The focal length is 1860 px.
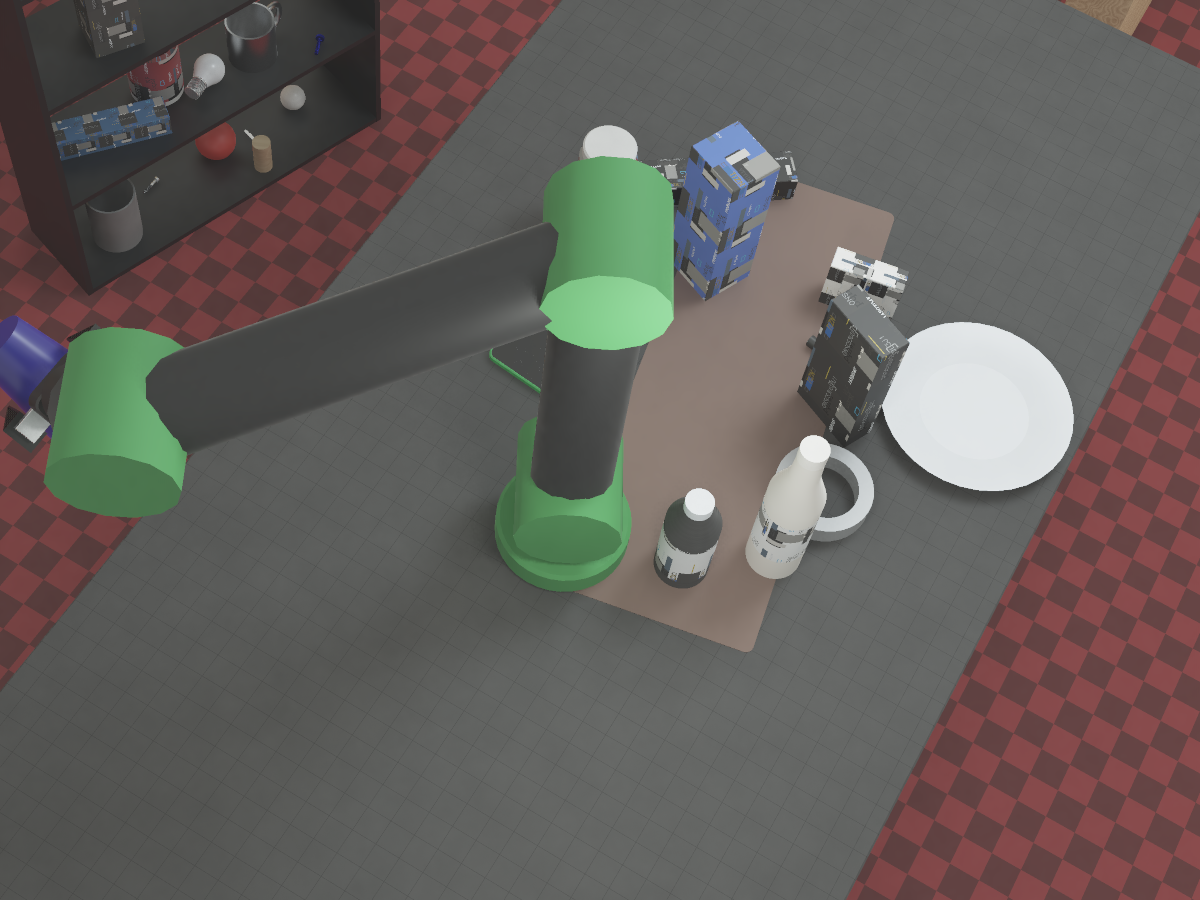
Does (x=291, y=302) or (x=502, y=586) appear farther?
(x=291, y=302)

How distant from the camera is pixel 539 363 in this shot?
2.076 metres

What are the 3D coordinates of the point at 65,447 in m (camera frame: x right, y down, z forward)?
(-0.421, -0.002, 1.469)

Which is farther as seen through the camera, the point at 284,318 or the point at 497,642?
the point at 497,642

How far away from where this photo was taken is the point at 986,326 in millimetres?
2147

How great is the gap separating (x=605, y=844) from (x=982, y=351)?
28.84 inches

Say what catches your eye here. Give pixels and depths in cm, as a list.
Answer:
- bottle (789, 512): 185.7 cm

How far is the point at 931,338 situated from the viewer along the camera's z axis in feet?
7.003

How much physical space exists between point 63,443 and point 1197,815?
191.0cm

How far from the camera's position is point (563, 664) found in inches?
75.29

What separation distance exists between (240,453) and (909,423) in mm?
736

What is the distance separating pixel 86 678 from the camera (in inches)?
73.07

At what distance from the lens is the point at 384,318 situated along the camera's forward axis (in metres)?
1.495

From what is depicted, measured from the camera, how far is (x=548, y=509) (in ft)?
5.998

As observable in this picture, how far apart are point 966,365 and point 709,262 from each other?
12.64 inches

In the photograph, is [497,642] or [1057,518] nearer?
[497,642]

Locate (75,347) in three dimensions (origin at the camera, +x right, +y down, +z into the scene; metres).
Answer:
(-0.429, -0.084, 1.525)

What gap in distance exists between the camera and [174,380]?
1.496 m
